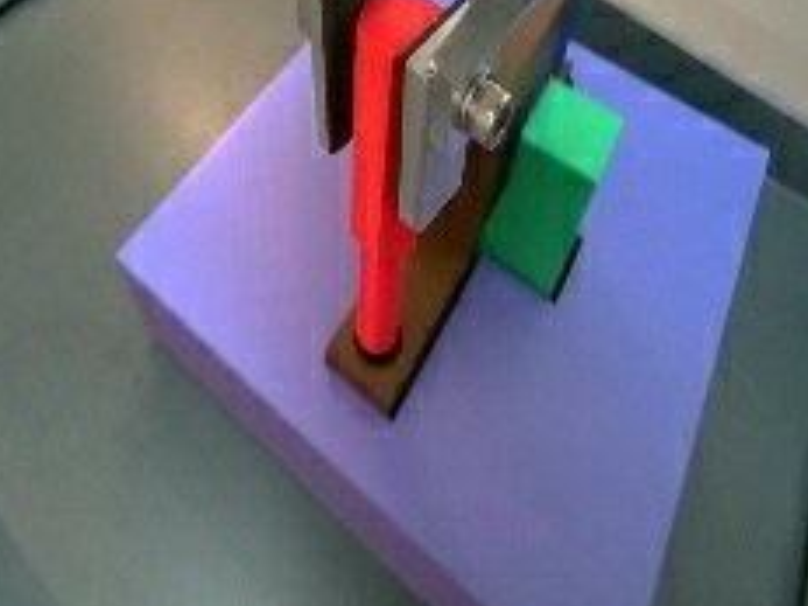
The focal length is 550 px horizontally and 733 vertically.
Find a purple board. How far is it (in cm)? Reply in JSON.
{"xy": [526, 485], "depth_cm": 20.1}
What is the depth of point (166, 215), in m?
0.25
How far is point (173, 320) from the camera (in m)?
0.24
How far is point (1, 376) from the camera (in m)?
0.27
